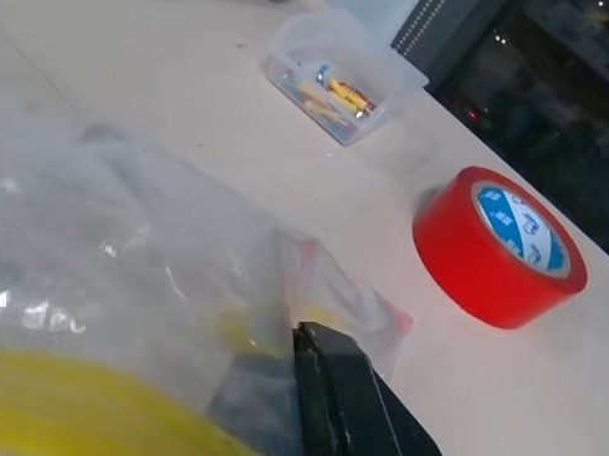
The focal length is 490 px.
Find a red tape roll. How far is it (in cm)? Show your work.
Pixel: (500, 246)
Edges: (440, 190), (549, 307)
Apparent size = sqrt((549 - 440)^2 + (307 - 190)^2) = 160 px
Physical size ≈ 10.3 cm
Depth = focal length * physical size / apparent size = 490 * 10.3 / 160 = 31.5 cm
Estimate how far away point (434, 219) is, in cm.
33.0
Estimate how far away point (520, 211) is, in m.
0.346
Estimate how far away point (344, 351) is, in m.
0.079
